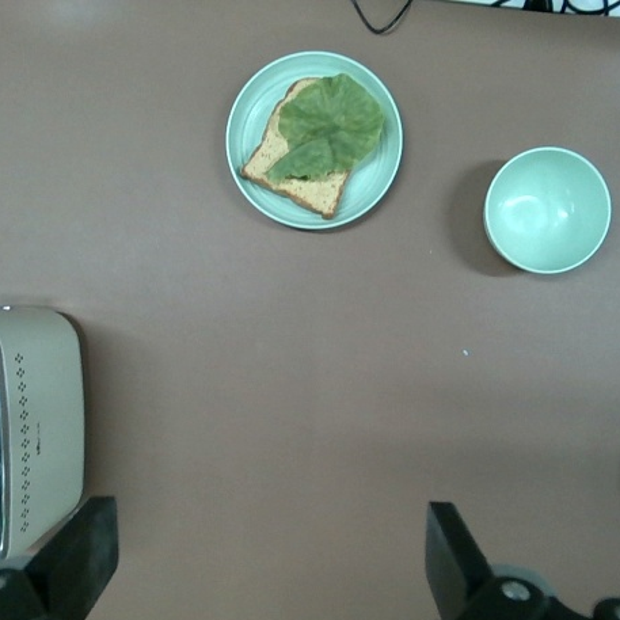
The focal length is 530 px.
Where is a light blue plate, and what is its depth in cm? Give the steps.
Position in the image: (369, 182)
Edge pixels: (314, 52), (314, 228)
Apparent size = 228 − 52 = 176 px
True size ≈ 20.1 cm
Depth = focal length × true size / apparent size = 530 × 20.1 / 176 = 60.5 cm
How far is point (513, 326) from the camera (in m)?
0.62
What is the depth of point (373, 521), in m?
0.63
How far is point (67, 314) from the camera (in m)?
0.62
